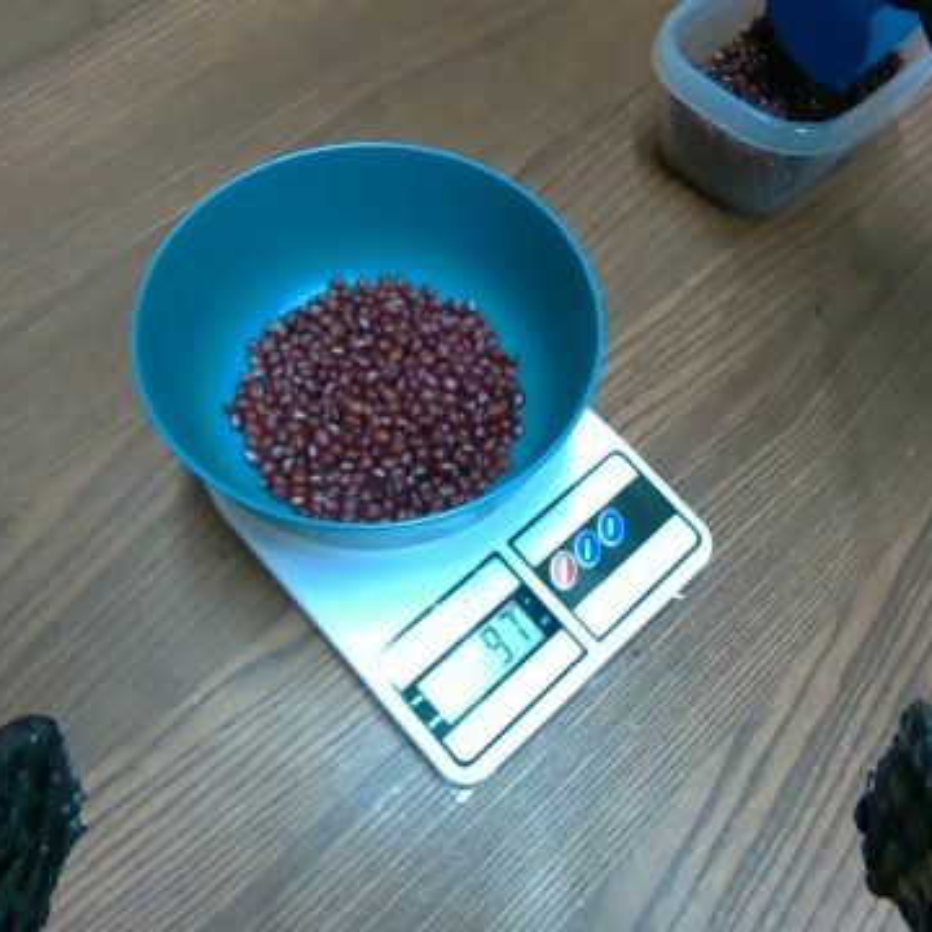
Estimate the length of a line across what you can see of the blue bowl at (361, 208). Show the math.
Physical size ≈ 16.3 cm
Edge pixels: (221, 190), (517, 486)
Size in the image = √((517 − 221)² + (486 − 190)²) = 419 px
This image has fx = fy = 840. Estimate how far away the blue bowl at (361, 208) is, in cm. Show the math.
Distance = focal length × physical size ÷ size in the image = 840 × 16.3 ÷ 419 = 32.7 cm
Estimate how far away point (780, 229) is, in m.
0.467
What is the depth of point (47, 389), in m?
0.396
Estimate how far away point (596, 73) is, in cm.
51.7
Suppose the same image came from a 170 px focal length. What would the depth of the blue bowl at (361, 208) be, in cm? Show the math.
Distance = focal length × physical size ÷ size in the image = 170 × 16.3 ÷ 419 = 6.6 cm
